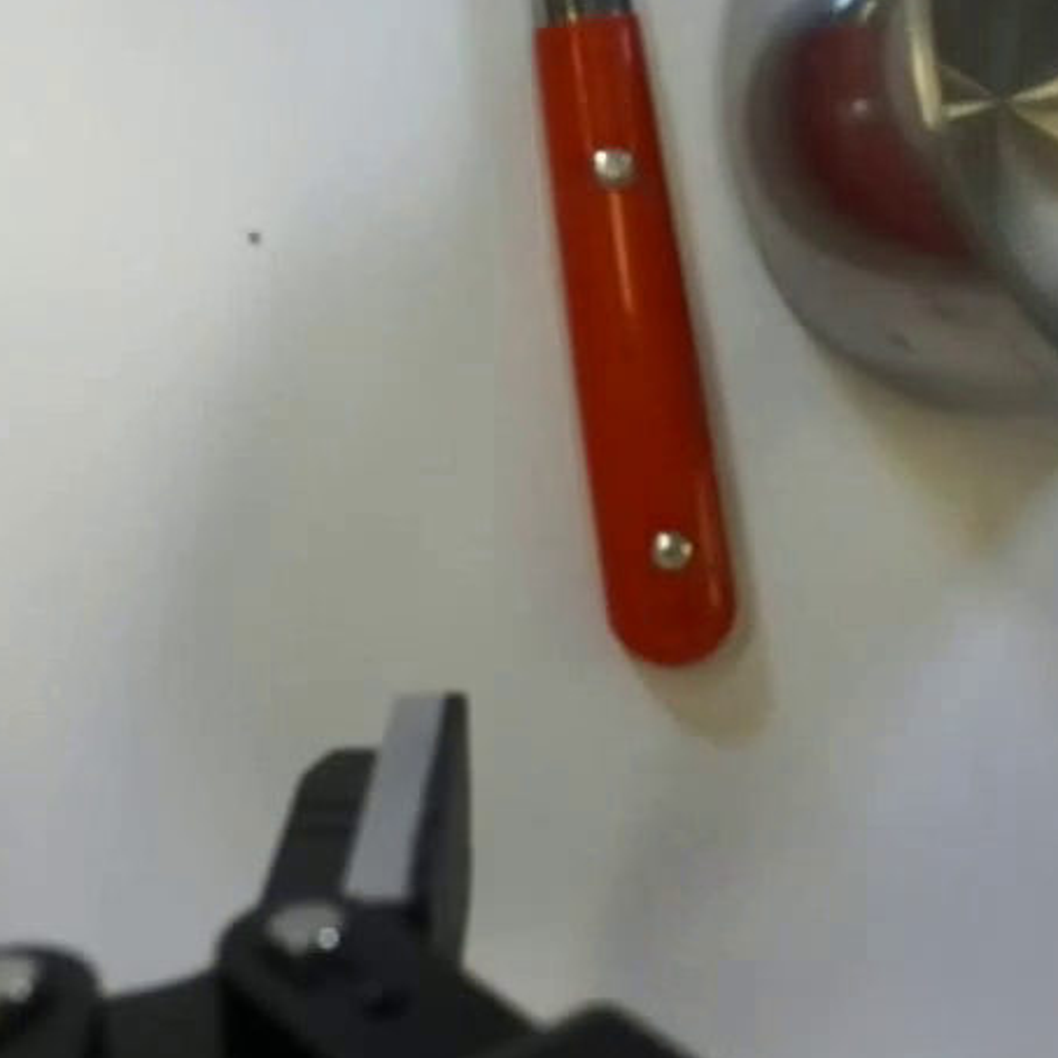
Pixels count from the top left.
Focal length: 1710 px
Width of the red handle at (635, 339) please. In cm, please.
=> 1.6 cm, roughly.
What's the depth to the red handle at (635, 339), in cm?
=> Looks like 22.4 cm.
